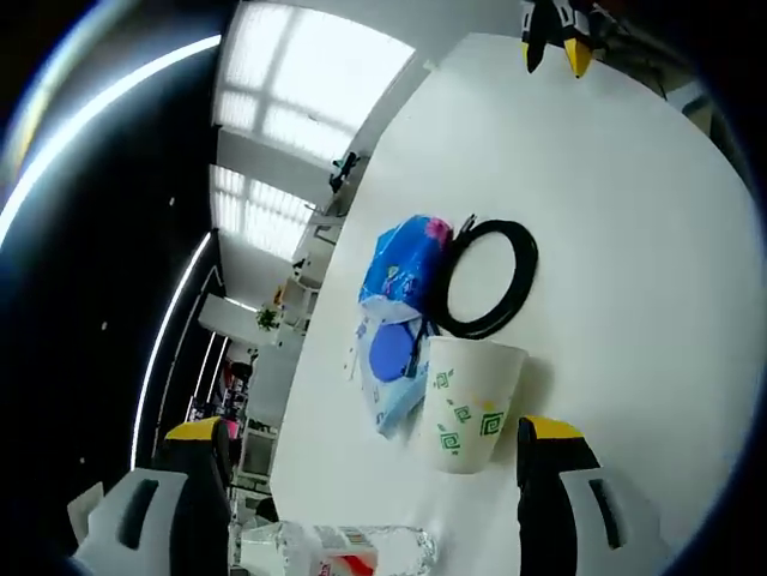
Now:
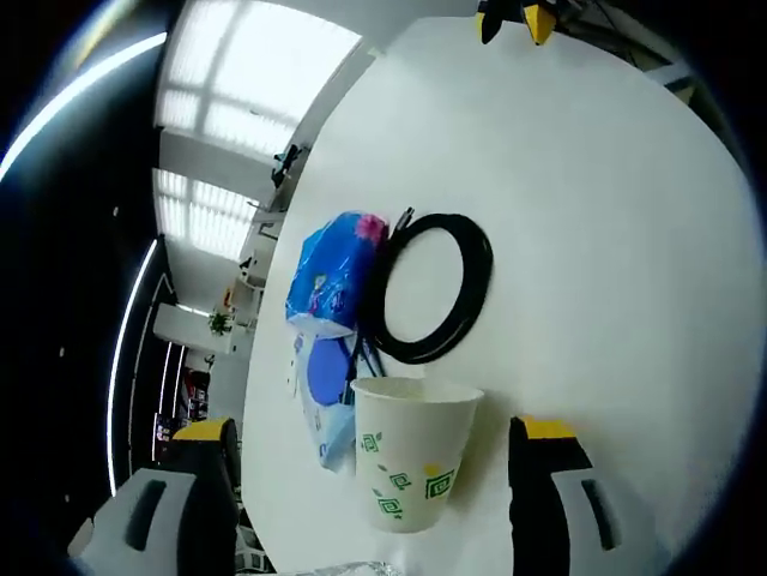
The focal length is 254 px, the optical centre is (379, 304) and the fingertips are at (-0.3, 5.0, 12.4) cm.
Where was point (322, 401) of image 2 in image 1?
[383, 377]
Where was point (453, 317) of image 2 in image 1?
[505, 302]
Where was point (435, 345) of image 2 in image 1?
[487, 324]
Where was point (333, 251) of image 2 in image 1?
[406, 246]
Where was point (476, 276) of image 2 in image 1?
[524, 272]
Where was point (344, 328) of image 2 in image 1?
[413, 310]
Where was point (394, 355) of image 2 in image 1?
[454, 333]
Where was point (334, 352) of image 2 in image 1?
[399, 334]
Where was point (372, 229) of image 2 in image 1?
[439, 231]
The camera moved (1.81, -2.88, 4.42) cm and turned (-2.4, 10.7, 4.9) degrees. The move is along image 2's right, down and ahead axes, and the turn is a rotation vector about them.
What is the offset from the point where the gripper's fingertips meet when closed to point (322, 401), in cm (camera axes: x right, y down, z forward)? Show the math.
In image 1: (383, 377)
Lens distortion: too large to triangulate
Depth by eye ≈ 28.3 cm
Right of the camera ≈ -6.8 cm
Down from the camera ≈ 11.5 cm
Offset = (right, down, depth) - fingertips = (-6.8, 11.5, 28.3) - (-0.3, 5.0, 12.4) = (-6.5, 6.5, 15.9) cm
Would the fingertips close on that exact spot? no
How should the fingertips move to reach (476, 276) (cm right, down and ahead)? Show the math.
In image 1: (524, 272)
Lens distortion: too large to triangulate
Depth by eye ≈ 16.6 cm
Right of the camera ≈ 6.7 cm
Down from the camera ≈ -1.9 cm
Offset = (right, down, depth) - fingertips = (6.7, -1.9, 16.6) - (-0.3, 5.0, 12.4) = (7.0, -6.9, 4.2) cm
Would the fingertips close on that exact spot? no
